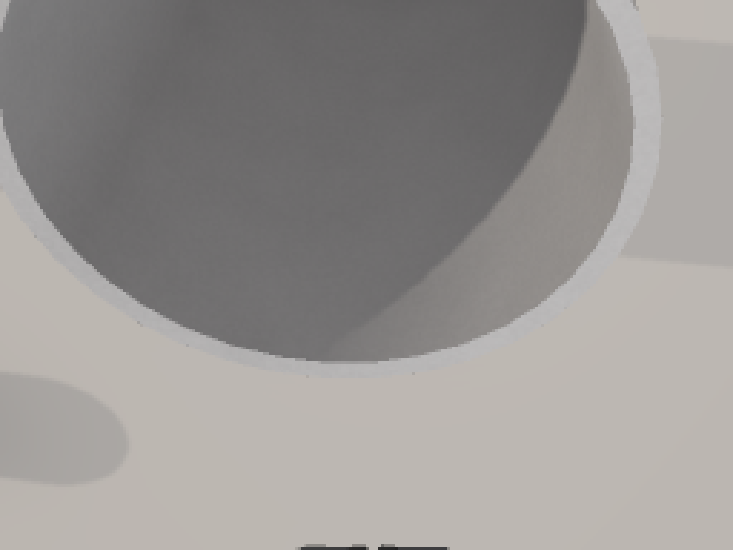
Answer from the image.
The spot at 244,537 is less than 90 cm from camera, true?
yes
Could you estimate how far the spot at 104,93 is from the camera in cm? No need to be exact. Digits only.
15
how far between the spot at 594,359 and the spot at 462,290
Measure in cm. No need to be exact. Digits only.
16
depth from camera for the spot at 685,474
Measure in cm. No need to be exact. Digits only.
33
Which one is farther, camera-wise: the spot at 594,359 or the spot at 462,290?
spot at 594,359
Let me check the distance from the spot at 70,15 to the spot at 685,474. Measure in cm. No need to be exact. Digits only.
25
How far back from the lens is the spot at 70,15 in cm? No need to be exact. Digits only.
14
What's the as-the-crow-flies distance from the spot at 244,537 to the spot at 104,93 in cm? No need to be exact. Digits only.
25
